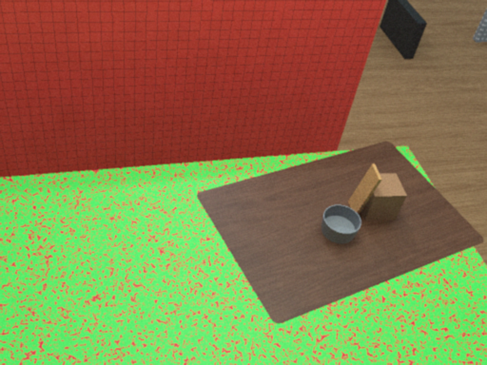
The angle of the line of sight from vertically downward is 46°.
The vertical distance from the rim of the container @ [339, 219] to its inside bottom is 2.7 cm.
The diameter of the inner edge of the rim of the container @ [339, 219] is 6.9 cm.
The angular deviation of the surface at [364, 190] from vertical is 11°.
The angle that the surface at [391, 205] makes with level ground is 90°.
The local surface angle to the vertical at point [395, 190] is 89°.
